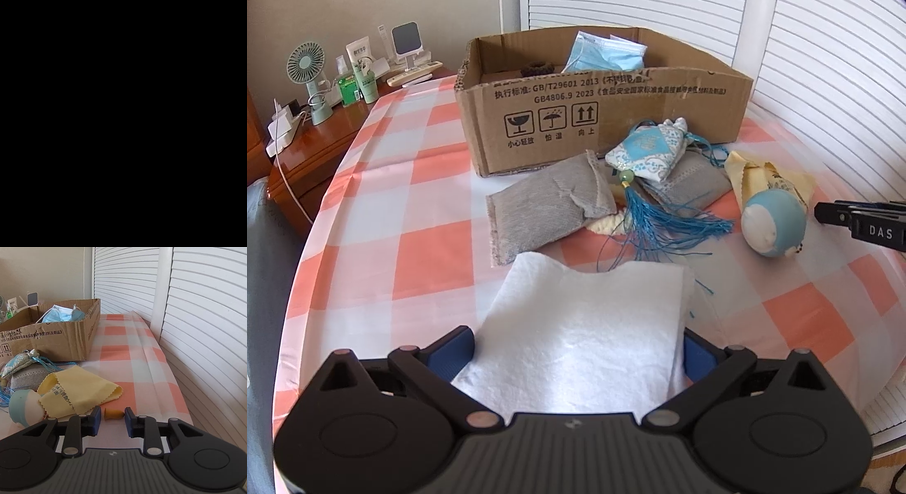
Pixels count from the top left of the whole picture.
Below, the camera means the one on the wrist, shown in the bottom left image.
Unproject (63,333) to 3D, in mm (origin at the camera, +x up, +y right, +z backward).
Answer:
(59, -94, -207)

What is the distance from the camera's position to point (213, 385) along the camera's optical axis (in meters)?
0.272

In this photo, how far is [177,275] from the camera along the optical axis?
10.70 inches

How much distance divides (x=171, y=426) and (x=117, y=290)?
70.3 centimetres

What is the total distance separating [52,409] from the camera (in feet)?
0.467

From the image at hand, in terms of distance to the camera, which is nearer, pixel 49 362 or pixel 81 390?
pixel 81 390

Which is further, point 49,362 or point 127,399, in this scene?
point 49,362

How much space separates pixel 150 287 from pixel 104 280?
0.451 m

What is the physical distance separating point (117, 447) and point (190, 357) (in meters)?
0.278

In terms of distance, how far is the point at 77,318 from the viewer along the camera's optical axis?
1.110 feet

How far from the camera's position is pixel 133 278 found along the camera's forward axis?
48.3cm

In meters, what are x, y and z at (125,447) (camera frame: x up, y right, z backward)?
(-0.081, 0.003, -0.134)

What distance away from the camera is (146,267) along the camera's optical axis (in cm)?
40.0

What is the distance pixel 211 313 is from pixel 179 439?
27.6cm

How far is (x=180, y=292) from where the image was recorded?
0.286 m

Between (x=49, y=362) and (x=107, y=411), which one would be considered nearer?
(x=107, y=411)

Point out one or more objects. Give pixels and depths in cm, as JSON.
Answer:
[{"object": "yellow cloth", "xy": [81, 389], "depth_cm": 17.1}]

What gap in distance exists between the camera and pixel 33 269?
65.0cm
